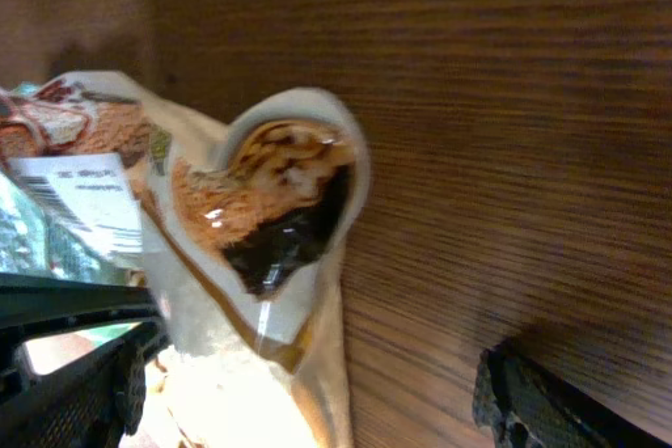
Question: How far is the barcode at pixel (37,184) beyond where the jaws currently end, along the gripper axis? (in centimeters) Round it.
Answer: ~7 cm

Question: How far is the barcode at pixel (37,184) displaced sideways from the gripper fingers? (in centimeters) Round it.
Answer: left: 10 cm

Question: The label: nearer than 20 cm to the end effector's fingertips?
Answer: yes

